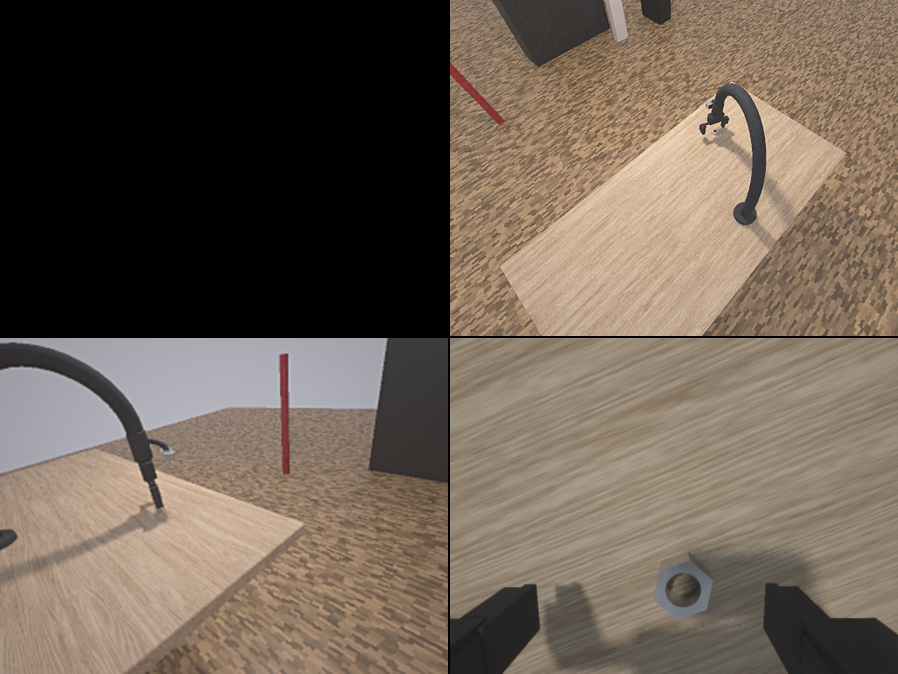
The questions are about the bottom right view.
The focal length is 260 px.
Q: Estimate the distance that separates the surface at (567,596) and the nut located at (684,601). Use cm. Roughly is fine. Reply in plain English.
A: Straight-line distance, the surface at (567,596) to the nut located at (684,601): 6 centimetres.
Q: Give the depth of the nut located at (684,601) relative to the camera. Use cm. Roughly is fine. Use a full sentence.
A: The nut located at (684,601) sits 13 centimetres from the camera.
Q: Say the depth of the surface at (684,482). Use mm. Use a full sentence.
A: The distance from the camera to the surface at (684,482) is 129 millimetres.
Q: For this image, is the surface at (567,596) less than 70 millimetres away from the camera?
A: no
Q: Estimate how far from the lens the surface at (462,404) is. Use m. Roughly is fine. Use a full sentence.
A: The camera is separated from the surface at (462,404) by 0.12 metres.
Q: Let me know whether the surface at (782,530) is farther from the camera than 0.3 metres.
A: no
